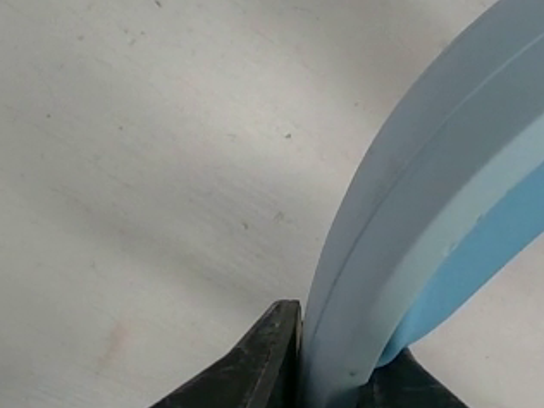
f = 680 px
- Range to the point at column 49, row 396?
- Maybe 33.5 cm.
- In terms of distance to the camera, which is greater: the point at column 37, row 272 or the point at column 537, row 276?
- The more distant is the point at column 537, row 276.
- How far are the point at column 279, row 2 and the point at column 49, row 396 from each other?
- 23.8 cm
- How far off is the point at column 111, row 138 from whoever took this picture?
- Around 35.1 cm.
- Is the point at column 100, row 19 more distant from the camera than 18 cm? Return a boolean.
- true
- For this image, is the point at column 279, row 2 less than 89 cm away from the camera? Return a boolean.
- true
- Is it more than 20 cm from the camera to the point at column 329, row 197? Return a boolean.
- true
